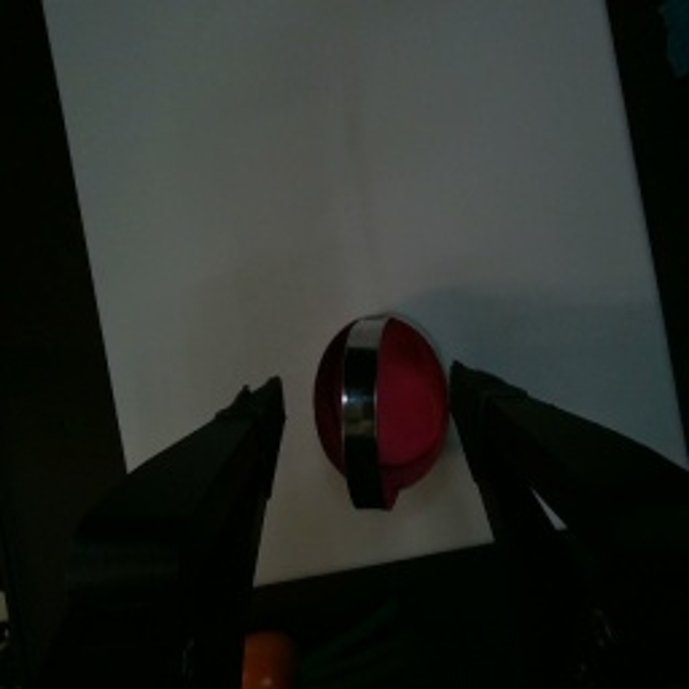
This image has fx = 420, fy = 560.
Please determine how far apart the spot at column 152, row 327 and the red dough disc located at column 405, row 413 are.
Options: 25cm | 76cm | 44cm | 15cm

15cm

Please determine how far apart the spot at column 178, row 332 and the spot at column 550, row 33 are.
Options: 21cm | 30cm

21cm

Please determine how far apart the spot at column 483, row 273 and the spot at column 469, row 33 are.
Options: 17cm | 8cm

8cm

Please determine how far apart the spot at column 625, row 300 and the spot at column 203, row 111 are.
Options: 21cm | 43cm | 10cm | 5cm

21cm

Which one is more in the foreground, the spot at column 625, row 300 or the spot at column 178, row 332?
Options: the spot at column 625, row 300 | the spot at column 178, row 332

the spot at column 625, row 300

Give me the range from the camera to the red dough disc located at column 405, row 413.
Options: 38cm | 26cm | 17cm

17cm

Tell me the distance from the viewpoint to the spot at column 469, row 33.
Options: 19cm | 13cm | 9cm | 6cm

19cm

